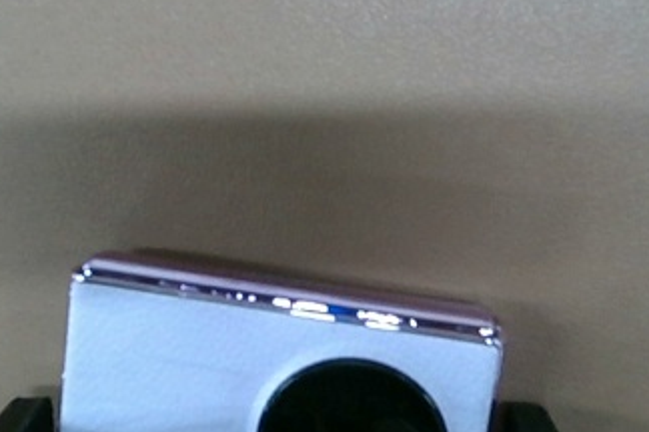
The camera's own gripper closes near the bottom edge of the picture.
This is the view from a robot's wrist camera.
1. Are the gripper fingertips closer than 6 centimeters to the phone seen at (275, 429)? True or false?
True
